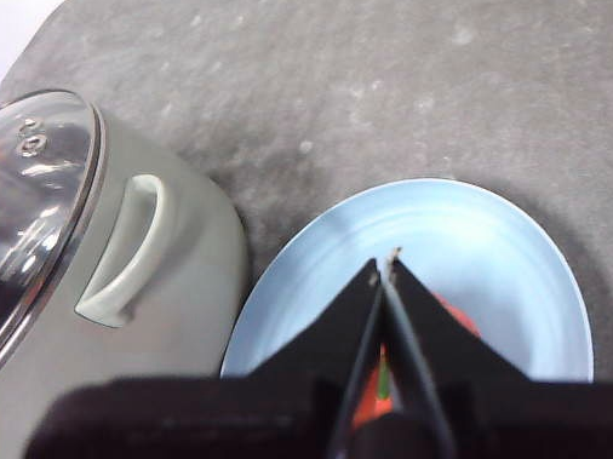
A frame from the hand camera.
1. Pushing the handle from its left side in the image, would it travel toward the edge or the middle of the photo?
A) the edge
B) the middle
B
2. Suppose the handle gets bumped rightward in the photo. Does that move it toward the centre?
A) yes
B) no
A
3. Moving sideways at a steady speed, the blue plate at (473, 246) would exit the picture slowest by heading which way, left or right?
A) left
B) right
A
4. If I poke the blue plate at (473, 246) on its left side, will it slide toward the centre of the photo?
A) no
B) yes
A
